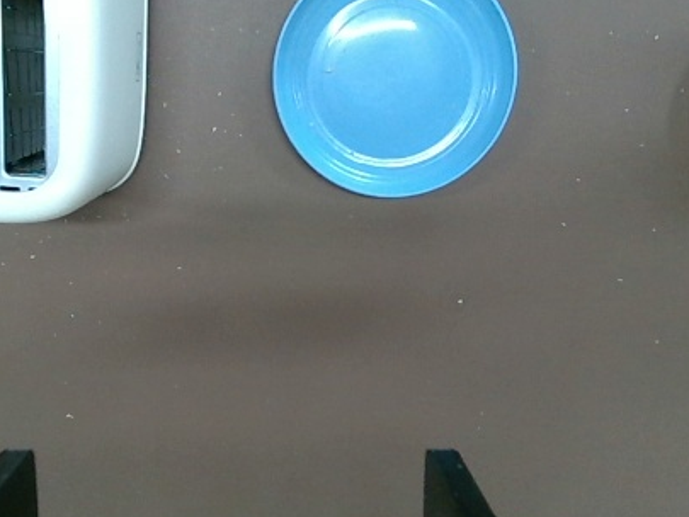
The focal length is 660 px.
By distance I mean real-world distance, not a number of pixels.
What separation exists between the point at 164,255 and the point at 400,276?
0.696 ft

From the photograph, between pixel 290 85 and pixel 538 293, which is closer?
pixel 290 85

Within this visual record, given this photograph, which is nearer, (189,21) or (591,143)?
(189,21)

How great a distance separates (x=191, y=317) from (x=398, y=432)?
0.226 metres

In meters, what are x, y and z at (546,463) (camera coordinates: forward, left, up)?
(0.673, -0.193, -0.197)

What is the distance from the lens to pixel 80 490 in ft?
2.060

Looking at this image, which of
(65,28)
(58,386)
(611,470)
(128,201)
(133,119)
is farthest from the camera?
(611,470)

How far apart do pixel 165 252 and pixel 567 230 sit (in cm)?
35.8

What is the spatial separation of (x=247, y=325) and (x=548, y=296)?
27.6 cm

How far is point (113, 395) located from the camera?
1.983 feet

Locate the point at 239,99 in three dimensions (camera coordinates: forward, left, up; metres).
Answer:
(0.544, 0.089, 0.134)

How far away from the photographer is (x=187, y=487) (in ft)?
2.096

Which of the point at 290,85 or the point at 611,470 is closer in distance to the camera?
the point at 290,85

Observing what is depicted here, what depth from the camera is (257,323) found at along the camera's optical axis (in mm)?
601

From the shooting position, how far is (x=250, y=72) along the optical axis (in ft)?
1.769

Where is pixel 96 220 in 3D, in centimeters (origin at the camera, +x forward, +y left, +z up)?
(55.8, 21.8, 3.3)

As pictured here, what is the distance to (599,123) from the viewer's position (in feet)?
1.925

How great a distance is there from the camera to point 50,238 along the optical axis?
55.8cm

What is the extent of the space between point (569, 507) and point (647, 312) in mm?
210

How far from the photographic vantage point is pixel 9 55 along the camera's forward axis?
0.380 m

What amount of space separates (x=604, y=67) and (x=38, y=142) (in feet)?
1.510

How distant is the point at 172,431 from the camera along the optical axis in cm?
62.1

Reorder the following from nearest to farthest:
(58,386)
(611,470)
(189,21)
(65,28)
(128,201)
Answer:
(65,28), (189,21), (128,201), (58,386), (611,470)
